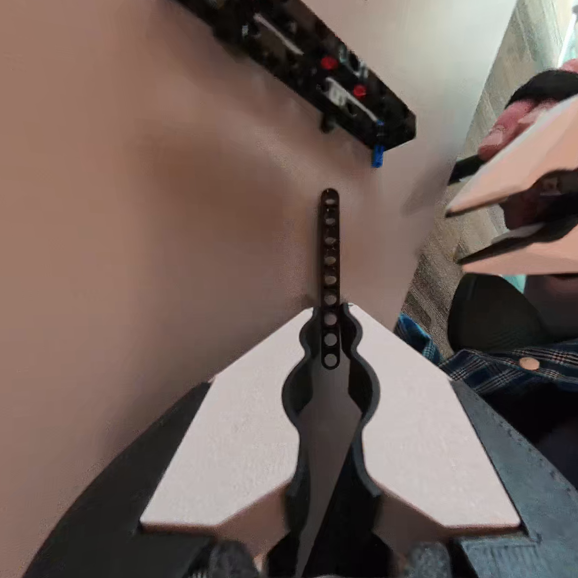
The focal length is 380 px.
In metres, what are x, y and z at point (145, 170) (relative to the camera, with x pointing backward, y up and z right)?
(-0.122, 0.032, -0.040)

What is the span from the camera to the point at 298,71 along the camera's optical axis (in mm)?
152

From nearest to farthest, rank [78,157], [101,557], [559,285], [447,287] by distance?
[101,557], [78,157], [559,285], [447,287]

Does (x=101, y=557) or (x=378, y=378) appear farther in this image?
(x=378, y=378)

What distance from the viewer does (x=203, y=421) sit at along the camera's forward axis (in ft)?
0.270

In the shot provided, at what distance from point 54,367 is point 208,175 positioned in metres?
0.073

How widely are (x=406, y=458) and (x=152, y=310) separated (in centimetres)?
8.4

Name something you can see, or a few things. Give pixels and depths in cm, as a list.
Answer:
- long black assembly (286, 43): 14.3 cm

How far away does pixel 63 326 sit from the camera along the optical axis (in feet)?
0.339

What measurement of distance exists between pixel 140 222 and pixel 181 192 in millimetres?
17

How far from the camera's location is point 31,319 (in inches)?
3.93

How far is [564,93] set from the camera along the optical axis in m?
0.178

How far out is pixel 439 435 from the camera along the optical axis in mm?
72

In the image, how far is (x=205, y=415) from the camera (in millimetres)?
84

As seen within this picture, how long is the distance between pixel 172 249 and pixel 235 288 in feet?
0.078

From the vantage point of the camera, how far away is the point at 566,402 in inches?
7.66

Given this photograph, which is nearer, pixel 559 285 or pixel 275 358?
pixel 275 358

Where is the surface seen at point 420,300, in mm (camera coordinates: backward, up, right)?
(-1493, -59, 540)
